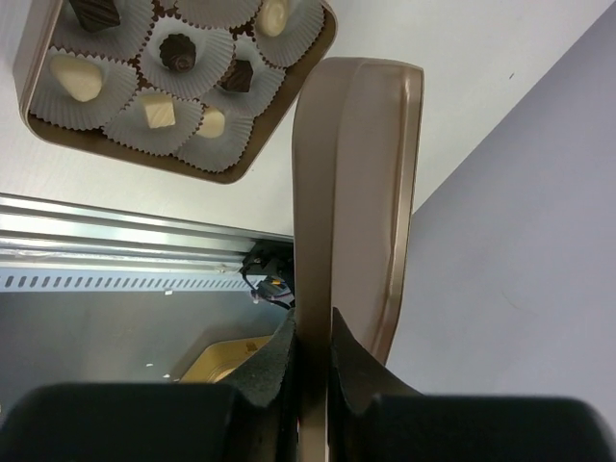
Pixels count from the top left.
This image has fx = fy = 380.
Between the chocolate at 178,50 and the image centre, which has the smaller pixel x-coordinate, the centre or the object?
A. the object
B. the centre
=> A
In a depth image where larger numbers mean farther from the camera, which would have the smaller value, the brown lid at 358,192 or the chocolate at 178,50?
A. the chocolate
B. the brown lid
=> B
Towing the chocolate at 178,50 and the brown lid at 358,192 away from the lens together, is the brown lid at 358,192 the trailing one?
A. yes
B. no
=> A
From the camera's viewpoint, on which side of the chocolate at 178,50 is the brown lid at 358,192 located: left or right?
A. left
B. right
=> B
